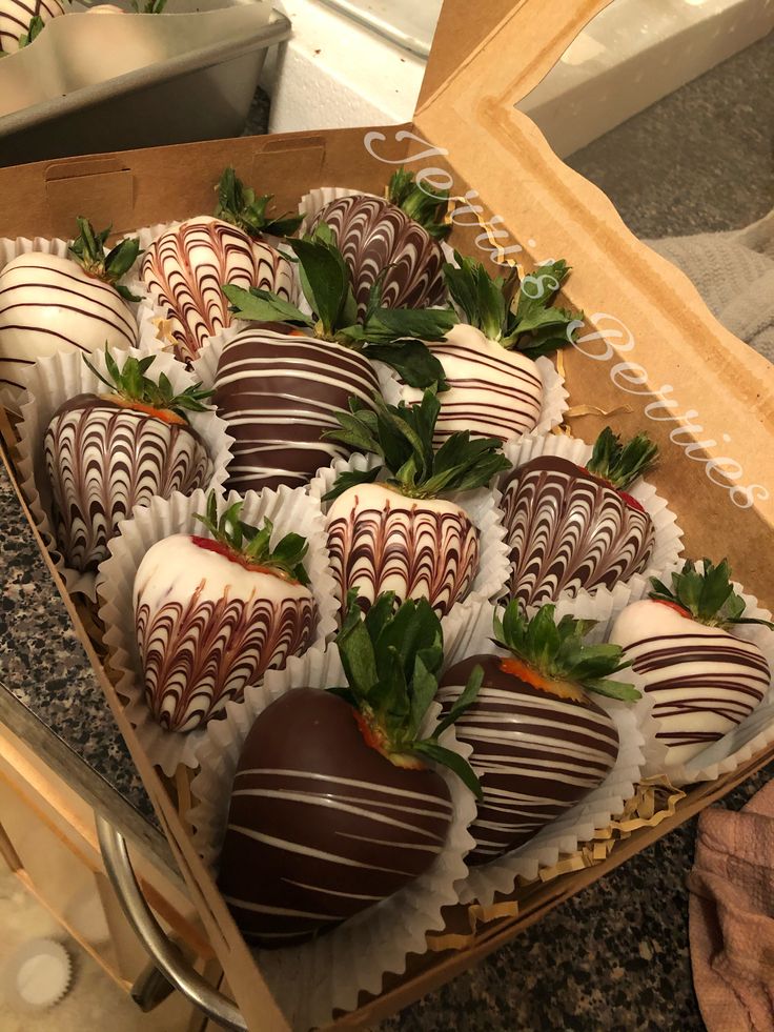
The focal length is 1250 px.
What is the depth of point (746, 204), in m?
0.365
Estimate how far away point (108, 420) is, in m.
0.287
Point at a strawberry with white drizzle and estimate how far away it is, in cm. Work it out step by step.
Position in the image: (218, 615)
Endpoints: (159, 723), (270, 521)
Span in pixels = √((270 - 159)² + (723 - 521)²) = 230 px
Actual span ≈ 4.9 cm
Distance = focal length · actual span / span in pixels = 1250 · 4.9 / 230 = 26.6 cm
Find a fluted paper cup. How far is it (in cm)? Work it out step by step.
Position in the image: (586, 811)
Endpoints: (552, 864), (558, 607)
Span in pixels = √((558 - 552)² + (864 - 607)²) = 257 px
Actual span ≈ 5.6 cm
Distance = focal length · actual span / span in pixels = 1250 · 5.6 / 257 = 27.2 cm
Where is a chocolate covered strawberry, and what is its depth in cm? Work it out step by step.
Position in the image: (342, 785)
Endpoints: (266, 946), (427, 605)
Span in pixels = √((427 - 266)² + (946 - 605)²) = 377 px
Actual span ≈ 7.2 cm
Distance = focal length · actual span / span in pixels = 1250 · 7.2 / 377 = 23.9 cm
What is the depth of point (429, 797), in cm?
24.2
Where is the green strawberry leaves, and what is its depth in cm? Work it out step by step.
Position in the image: (401, 679)
Endpoints: (354, 590), (479, 796)
Span in pixels = √((479 - 354)² + (796 - 590)²) = 241 px
Actual span ≈ 4.7 cm
Distance = focal length · actual span / span in pixels = 1250 · 4.7 / 241 = 24.4 cm
